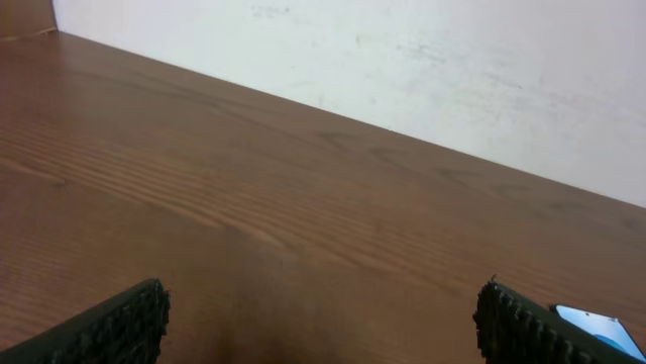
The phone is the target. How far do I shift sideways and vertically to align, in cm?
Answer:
Right by 27.5cm; down by 19.9cm.
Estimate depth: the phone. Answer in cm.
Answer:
About 32.4cm.
